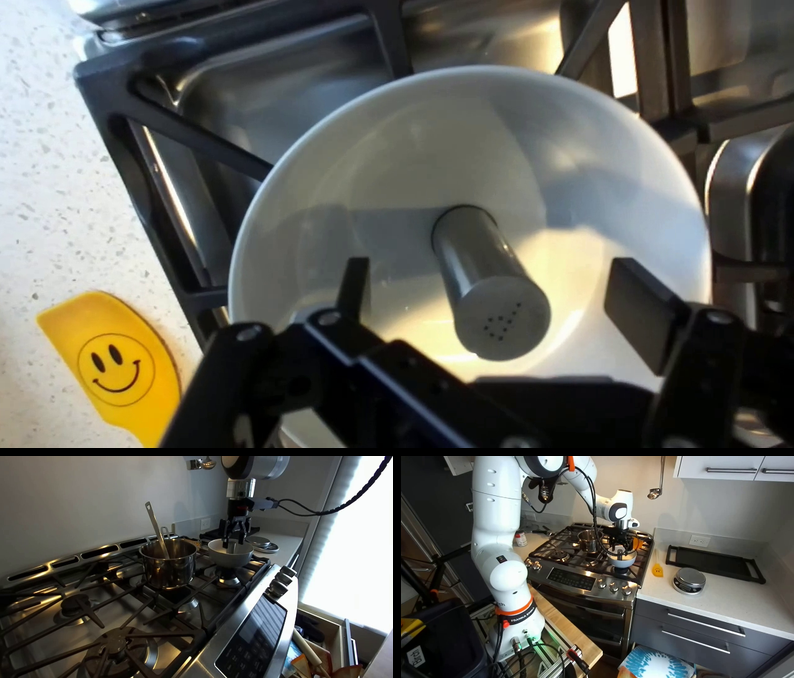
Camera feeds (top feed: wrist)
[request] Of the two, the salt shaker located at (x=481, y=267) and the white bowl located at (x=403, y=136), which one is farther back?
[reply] white bowl
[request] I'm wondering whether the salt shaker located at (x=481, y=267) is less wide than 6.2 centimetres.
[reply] yes
